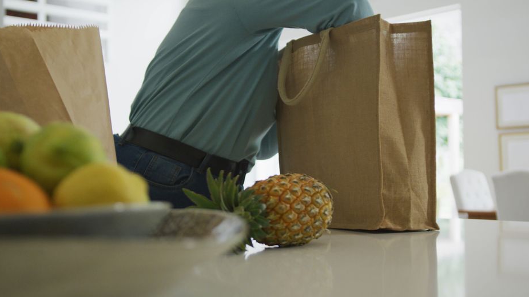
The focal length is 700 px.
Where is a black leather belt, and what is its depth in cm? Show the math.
Position in the image: (184, 152)
Edges: (123, 132), (246, 173)
Apparent span = √((246 − 123)² + (173 − 132)²) = 130 px
True span ≈ 29.6 cm
Depth = focal length × true span / apparent span = 700 × 29.6 / 130 = 159.4 cm
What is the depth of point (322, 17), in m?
1.454
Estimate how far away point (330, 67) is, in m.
1.463
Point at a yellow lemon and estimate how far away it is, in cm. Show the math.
Position in the image: (100, 187)
Edges: (55, 189), (146, 183)
Apparent span = √((146 − 55)² + (189 − 183)²) = 91 px
True span ≈ 8.6 cm
Depth = focal length × true span / apparent span = 700 × 8.6 / 91 = 66.2 cm
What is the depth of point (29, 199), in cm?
63.8
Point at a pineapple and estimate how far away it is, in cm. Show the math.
Position in the image: (272, 207)
Edges: (183, 192), (330, 216)
Apparent span = √((330 − 183)² + (216 − 192)²) = 149 px
True span ≈ 24.1 cm
Depth = focal length × true span / apparent span = 700 × 24.1 / 149 = 113.2 cm
